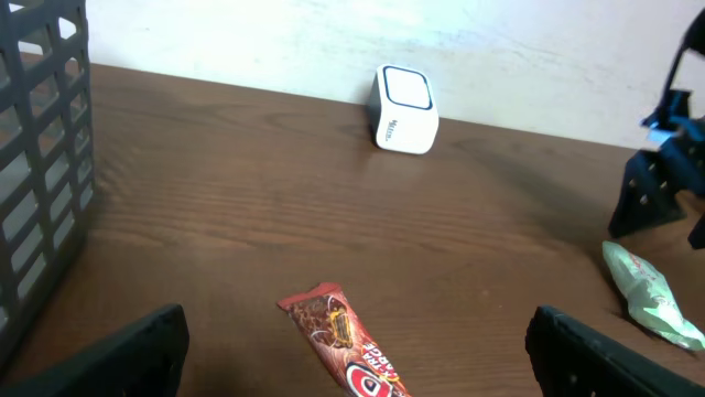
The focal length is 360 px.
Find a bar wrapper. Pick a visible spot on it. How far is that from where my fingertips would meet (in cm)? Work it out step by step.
Where the fingertips would meet: at (351, 325), depth ≈ 9.5 cm
Bar wrapper: at (356, 362), depth ≈ 25.3 cm
Ahead = object depth - fingertip depth = 25.3 - 9.5 = 15.8 cm
Right of the fingertips ≈ 0.2 cm
Down from the fingertips ≈ 8.2 cm
Straight-line distance = √(ahead² + right² + down²) = √(15.8² + 0.2² + 8.2²) = 17.8 cm
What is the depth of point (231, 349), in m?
0.241
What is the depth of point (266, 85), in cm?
57.6
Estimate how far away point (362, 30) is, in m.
0.554
